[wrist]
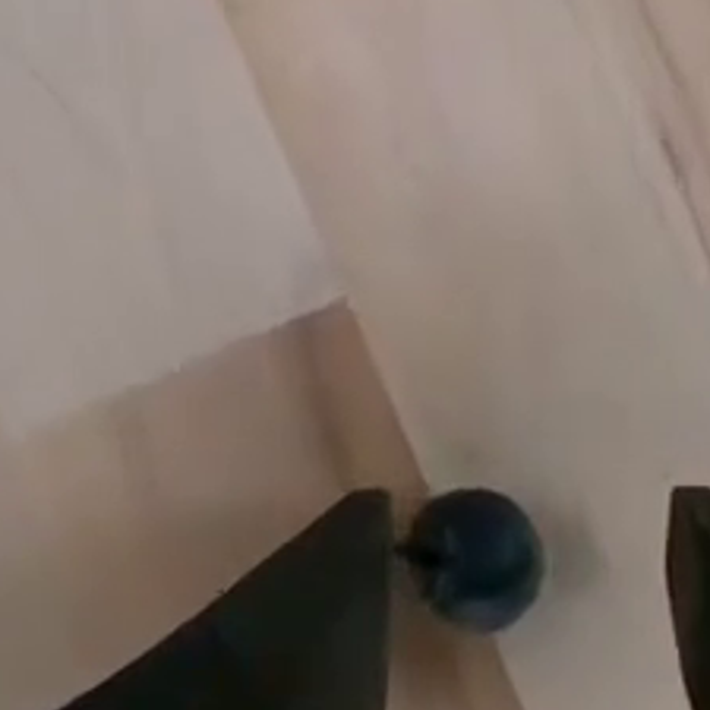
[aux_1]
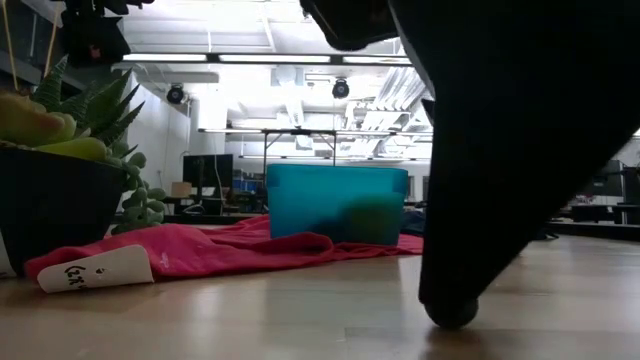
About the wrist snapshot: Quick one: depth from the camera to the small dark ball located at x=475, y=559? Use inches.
~4.2 inches.
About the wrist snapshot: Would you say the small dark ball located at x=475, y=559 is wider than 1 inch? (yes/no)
No.
